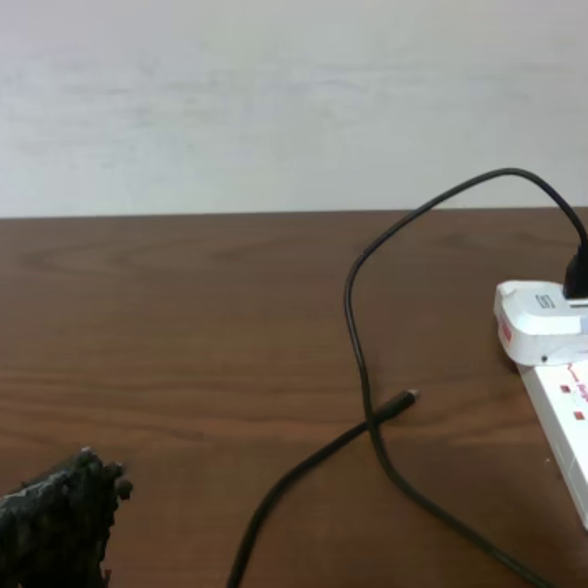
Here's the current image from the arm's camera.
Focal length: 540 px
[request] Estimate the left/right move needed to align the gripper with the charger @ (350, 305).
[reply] left: 0.3 inches
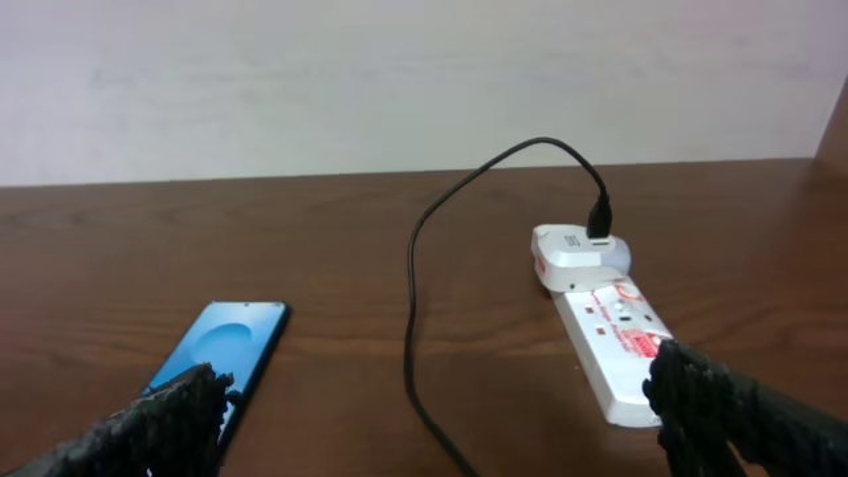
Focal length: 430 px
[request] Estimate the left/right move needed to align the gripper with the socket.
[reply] right: 5.1 inches
